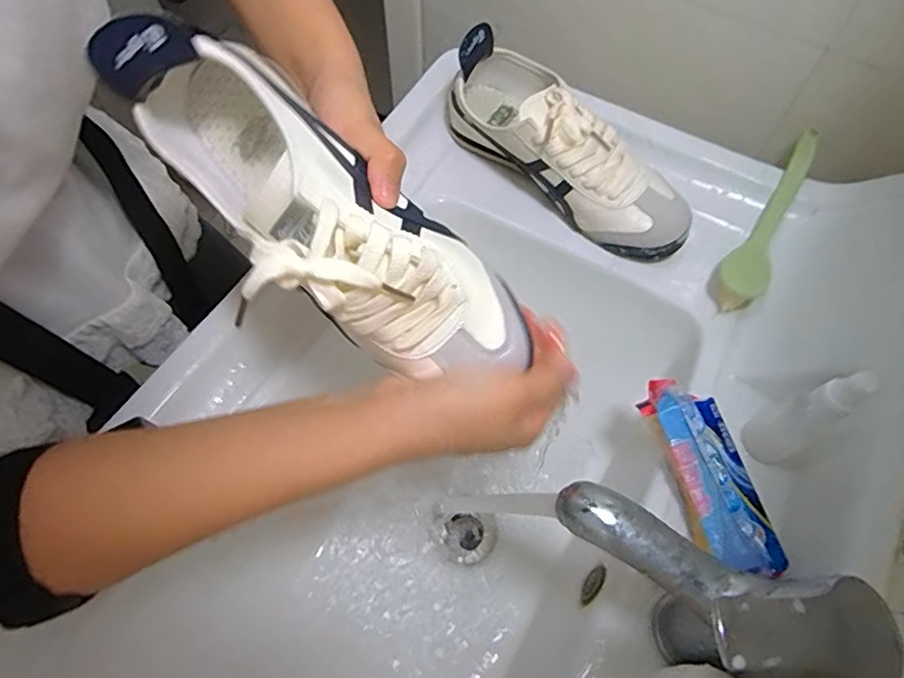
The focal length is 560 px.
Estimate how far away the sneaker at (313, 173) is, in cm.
30.2
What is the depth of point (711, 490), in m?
0.376
